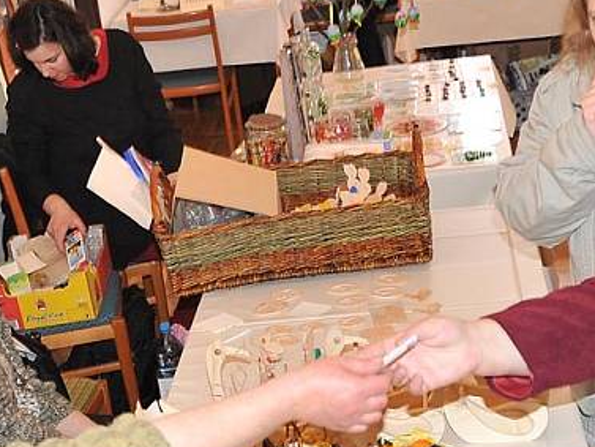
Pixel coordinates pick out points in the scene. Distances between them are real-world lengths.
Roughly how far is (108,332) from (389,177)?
1.01 m

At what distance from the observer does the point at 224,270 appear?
3009mm

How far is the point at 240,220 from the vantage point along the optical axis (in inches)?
118

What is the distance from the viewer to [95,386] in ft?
10.9

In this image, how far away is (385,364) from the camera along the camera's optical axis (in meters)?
1.89

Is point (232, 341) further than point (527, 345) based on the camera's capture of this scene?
Yes

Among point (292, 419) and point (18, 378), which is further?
point (18, 378)

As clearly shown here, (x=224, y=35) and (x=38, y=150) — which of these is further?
(x=224, y=35)

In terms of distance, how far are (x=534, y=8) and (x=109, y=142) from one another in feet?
9.06

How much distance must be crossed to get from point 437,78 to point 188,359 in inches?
91.9

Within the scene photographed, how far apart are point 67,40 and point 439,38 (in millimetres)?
2653

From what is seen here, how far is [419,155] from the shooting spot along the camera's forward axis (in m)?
3.08

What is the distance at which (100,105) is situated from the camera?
4039 mm

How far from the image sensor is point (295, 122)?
385 cm

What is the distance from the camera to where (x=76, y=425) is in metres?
2.64

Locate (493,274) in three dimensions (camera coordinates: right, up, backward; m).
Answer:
(0.49, -0.13, -2.97)

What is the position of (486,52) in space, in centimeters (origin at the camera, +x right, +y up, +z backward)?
(109, 98, -680)

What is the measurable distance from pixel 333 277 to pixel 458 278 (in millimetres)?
316

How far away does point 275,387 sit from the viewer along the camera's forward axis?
1.63 m

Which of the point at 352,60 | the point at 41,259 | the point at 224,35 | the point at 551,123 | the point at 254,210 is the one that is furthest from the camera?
the point at 224,35

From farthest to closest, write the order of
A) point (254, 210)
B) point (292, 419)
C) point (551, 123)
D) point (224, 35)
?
point (224, 35), point (254, 210), point (551, 123), point (292, 419)

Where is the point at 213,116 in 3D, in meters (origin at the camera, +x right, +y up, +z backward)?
(-0.52, 0.67, -7.43)

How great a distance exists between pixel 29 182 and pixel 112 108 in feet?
1.27
